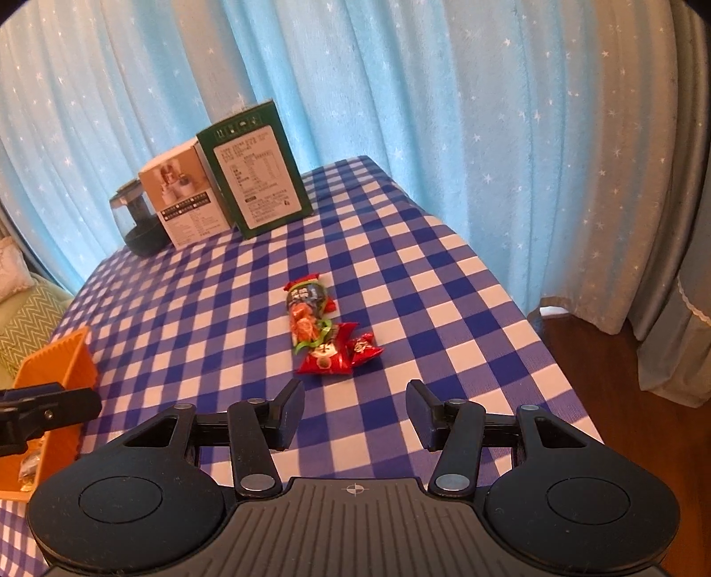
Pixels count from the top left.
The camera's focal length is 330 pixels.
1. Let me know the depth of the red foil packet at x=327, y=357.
~287 mm
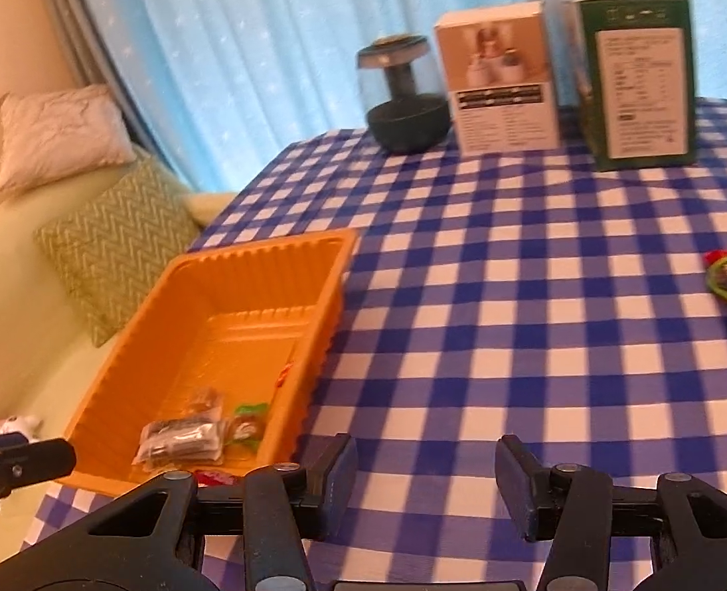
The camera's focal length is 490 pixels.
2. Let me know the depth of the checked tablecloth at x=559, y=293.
~397 mm
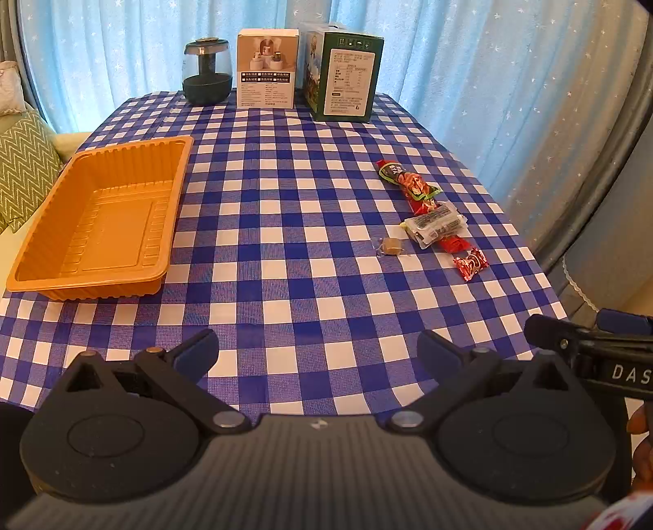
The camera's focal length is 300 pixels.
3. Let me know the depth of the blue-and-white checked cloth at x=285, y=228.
~396 mm
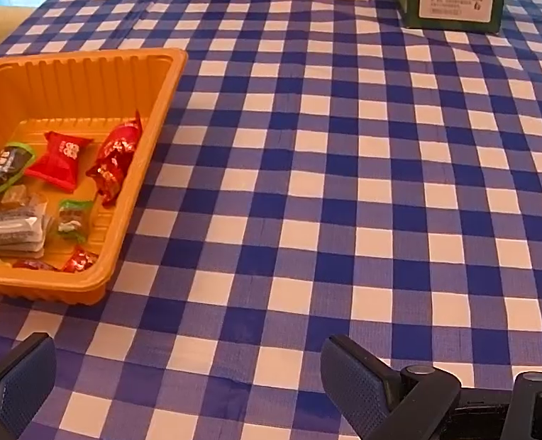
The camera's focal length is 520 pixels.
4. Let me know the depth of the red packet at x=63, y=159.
~441 mm
